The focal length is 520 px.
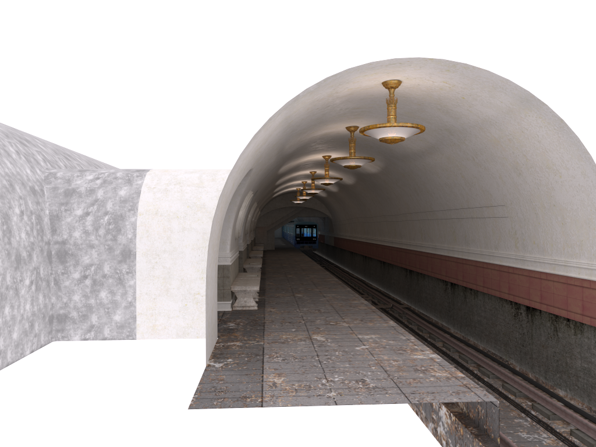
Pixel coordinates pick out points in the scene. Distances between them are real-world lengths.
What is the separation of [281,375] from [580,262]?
497 centimetres

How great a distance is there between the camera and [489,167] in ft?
32.3

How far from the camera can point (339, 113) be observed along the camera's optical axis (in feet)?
32.6

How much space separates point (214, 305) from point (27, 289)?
261 cm

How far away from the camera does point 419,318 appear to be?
15.5m

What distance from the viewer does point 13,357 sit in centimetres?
681

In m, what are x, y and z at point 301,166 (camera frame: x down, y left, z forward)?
(-2.05, -0.12, 18.61)

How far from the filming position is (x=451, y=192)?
1241 cm

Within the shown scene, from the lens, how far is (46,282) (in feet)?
25.8

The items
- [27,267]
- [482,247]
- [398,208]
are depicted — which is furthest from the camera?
[398,208]

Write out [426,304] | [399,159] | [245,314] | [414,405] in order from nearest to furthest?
[414,405] → [245,314] → [399,159] → [426,304]

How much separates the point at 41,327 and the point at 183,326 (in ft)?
6.79

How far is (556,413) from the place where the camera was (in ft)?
24.4

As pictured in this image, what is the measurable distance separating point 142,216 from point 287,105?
3094mm

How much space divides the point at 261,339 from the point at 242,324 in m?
1.32

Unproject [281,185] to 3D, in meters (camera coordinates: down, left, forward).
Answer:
(-1.82, 0.79, 24.58)

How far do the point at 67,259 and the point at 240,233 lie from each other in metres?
5.21

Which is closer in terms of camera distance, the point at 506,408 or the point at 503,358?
the point at 506,408

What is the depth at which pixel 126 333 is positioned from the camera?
8175mm

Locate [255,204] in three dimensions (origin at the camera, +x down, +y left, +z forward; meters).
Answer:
(-0.67, 1.52, 18.32)

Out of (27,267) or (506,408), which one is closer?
(27,267)

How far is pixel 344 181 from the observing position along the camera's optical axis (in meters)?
22.2

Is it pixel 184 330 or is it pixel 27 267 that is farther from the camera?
pixel 184 330
